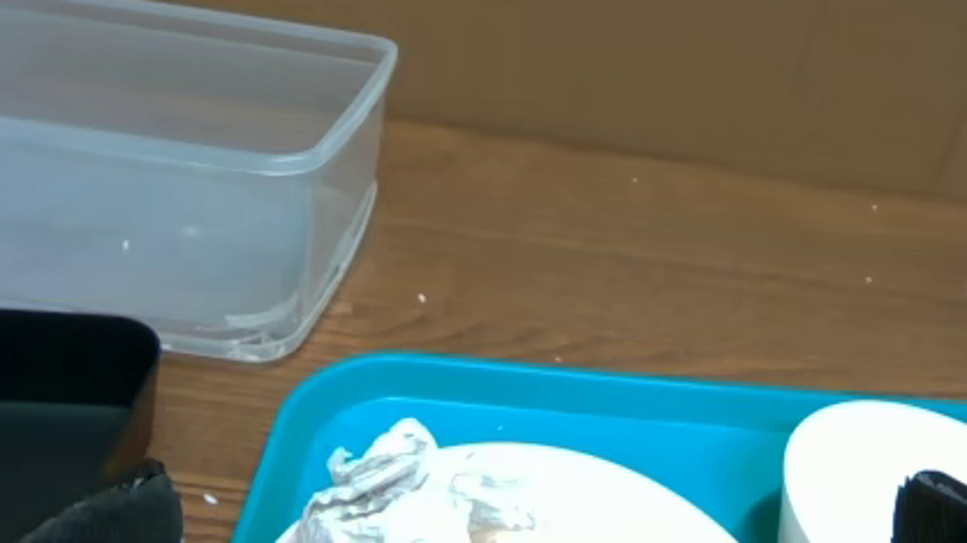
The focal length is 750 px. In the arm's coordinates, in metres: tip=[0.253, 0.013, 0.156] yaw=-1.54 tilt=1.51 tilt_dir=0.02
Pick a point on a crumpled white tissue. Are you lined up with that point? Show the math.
Crumpled white tissue: at (385, 497)
Where the gripper would land if it went straight down: below the picture
Offset right in the picture ~ -0.030 m
Offset up in the picture ~ 0.104 m
Picture right, in the arm's axes = (cos(yaw), sin(yaw)) = (cos(-1.54), sin(-1.54)) = (0.031, -1.000)
Picture up, in the arm's axes = (-sin(yaw), cos(yaw)) = (1.000, 0.031)
Move = offset right * picture right + offset up * picture up = -0.030 * (0.031, -1.000) + 0.104 * (1.000, 0.031) = (0.103, 0.033) m
Target = tip + move = (0.253, 0.013) + (0.103, 0.033) = (0.356, 0.046) m
Length of the move = sqrt(0.103**2 + 0.033**2) = 0.108 m
Lined up (within 0.02 m)? 0.108 >= 0.02, so no
